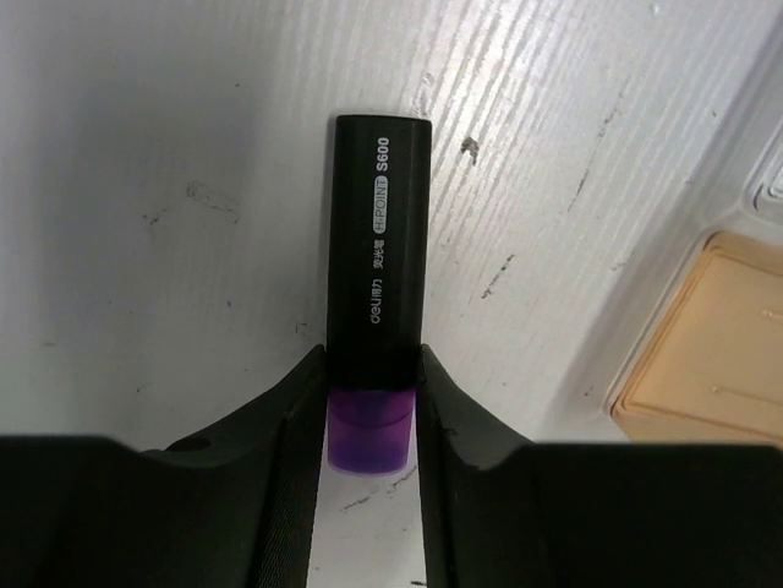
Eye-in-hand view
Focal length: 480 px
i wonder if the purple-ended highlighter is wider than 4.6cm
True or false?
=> false
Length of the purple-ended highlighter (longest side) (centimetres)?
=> 10.1cm
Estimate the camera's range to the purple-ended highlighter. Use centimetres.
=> 12.1cm
